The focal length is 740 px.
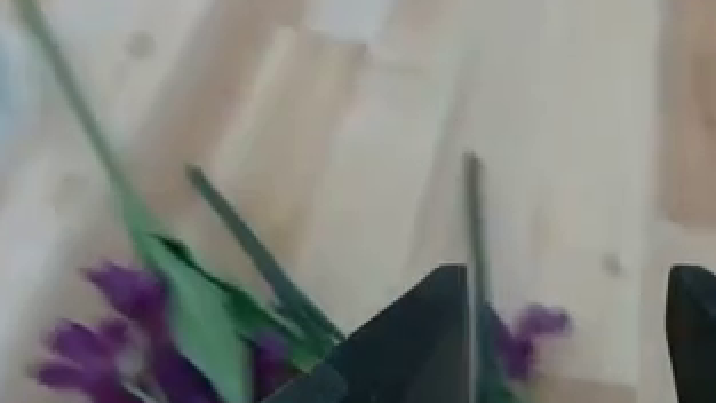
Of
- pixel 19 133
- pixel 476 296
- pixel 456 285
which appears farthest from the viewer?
pixel 19 133

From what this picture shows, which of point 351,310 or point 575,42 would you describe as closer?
point 351,310

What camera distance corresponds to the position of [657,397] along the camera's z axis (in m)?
0.250

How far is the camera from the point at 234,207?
0.306 meters

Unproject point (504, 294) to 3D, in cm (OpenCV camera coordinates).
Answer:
(5.6, 3.5, 27.7)

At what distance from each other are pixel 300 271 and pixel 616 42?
7.47 inches

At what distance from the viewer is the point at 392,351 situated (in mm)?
78

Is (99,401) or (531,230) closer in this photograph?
(99,401)

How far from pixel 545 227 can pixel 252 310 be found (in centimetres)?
11.7

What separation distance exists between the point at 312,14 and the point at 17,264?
16.6 cm

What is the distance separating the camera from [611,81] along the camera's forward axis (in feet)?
1.092

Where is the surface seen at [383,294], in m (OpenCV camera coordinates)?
(0.011, 0.034, 0.281)

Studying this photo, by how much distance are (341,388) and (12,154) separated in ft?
0.955

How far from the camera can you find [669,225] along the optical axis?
0.288 metres

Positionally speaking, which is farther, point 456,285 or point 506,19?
point 506,19

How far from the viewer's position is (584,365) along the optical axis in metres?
0.259

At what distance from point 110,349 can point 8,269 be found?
7.9 cm

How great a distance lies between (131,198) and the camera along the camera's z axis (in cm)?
31.2

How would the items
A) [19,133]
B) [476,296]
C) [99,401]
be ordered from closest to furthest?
[99,401]
[476,296]
[19,133]

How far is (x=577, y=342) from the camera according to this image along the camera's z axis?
0.264 m

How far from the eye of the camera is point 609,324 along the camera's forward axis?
0.875 ft

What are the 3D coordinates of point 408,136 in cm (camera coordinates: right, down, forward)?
(2.3, -2.8, 32.2)

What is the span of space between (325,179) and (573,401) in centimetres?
13.2
